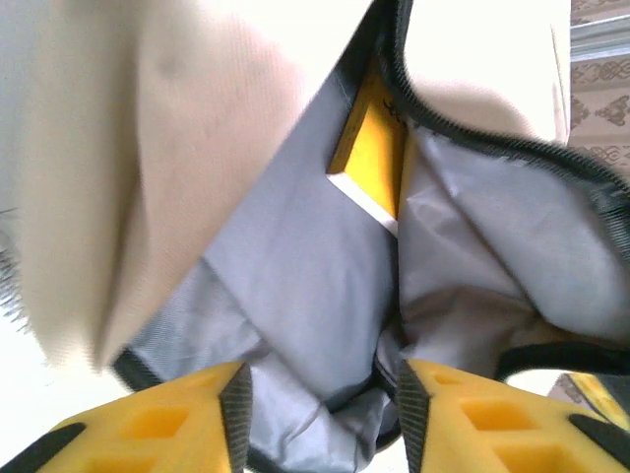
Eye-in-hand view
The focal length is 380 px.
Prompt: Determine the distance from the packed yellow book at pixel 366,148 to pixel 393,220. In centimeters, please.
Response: Best guess: 5 centimeters.

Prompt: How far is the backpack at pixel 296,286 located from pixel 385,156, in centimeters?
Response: About 9 centimeters.

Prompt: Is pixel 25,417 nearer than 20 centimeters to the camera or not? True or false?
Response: True.

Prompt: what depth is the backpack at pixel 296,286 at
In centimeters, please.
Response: Somewhere near 19 centimeters.

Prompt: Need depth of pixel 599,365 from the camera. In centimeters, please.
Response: Around 17 centimeters.

